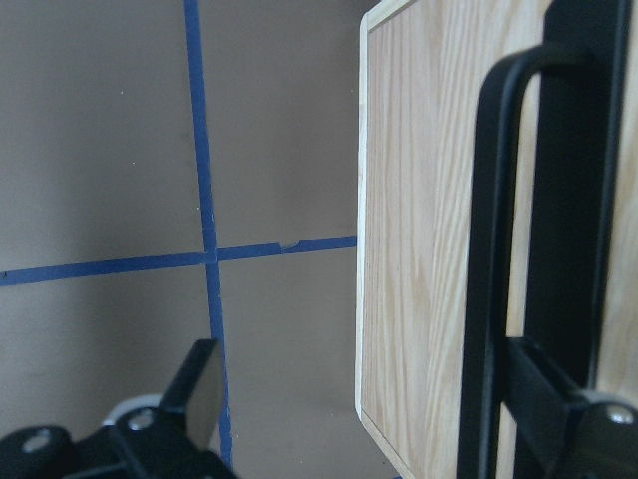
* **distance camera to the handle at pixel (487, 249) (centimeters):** 13.8
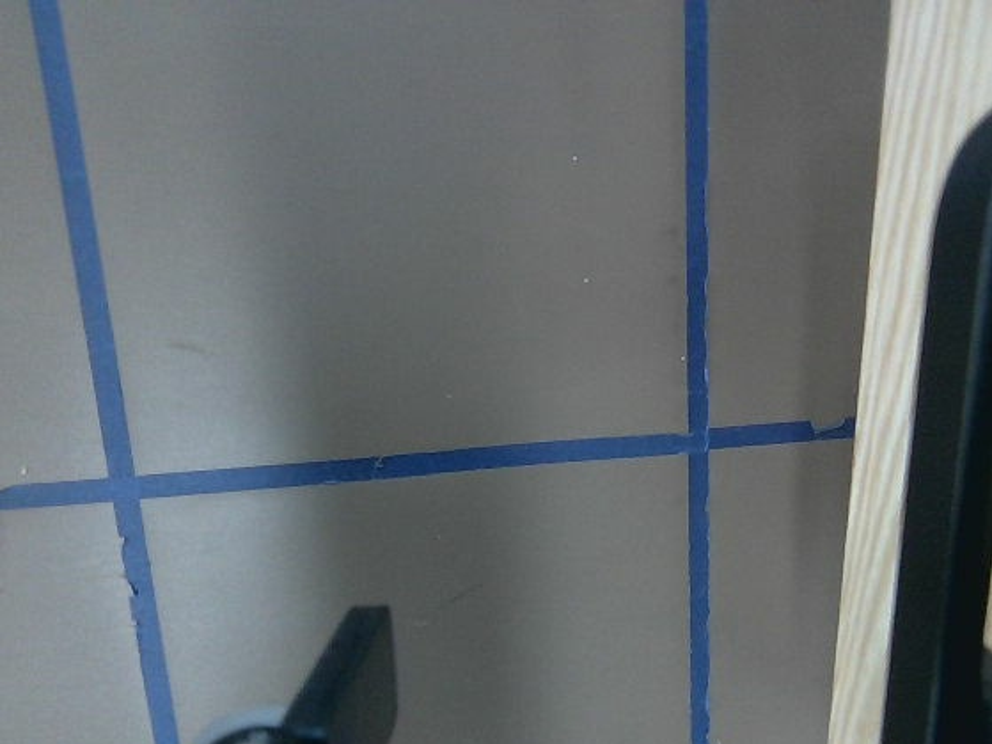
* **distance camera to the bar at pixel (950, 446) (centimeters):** 10.5
